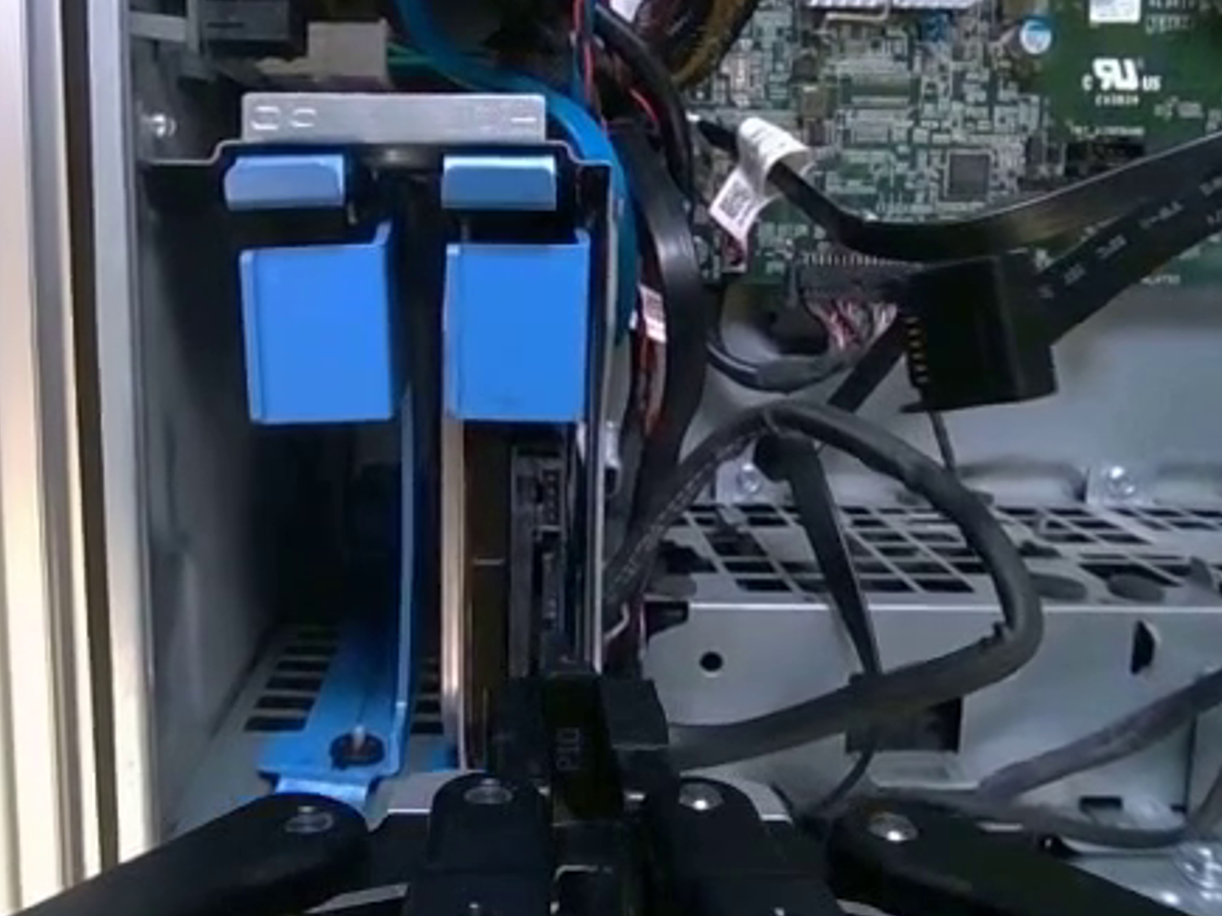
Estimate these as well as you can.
<question>If the disk were turned to face the loose black connector, would it be facing to the right or left in the photo?</question>
<answer>Right</answer>
<question>Which way would a fan aimed from the disk at the loose black connector push the air, right or left as seen by the camera?</question>
<answer>Right</answer>
<question>With y pointing up, when moving the mouse from the loose black connector to the grey metal drive cage, is the vertical offset positive or negative?</question>
<answer>Positive</answer>
<question>First claim: the loose black connector is closer to the camera than the grey metal drive cage. Second claim: the grey metal drive cage is closer to the camera than the loose black connector. Which should be rejected, the first claim or the second claim?</question>
<answer>The second claim</answer>
<question>Between saying the grey metal drive cage is on the photo's right and saying it is on the photo's left, which is the mistake, the second or the first?</question>
<answer>The first</answer>
<question>If a depth map placed the loose black connector at the distance where the grey metal drive cage really is, would the mapped distance for the loose black connector be too low or too high?</question>
<answer>Too high</answer>
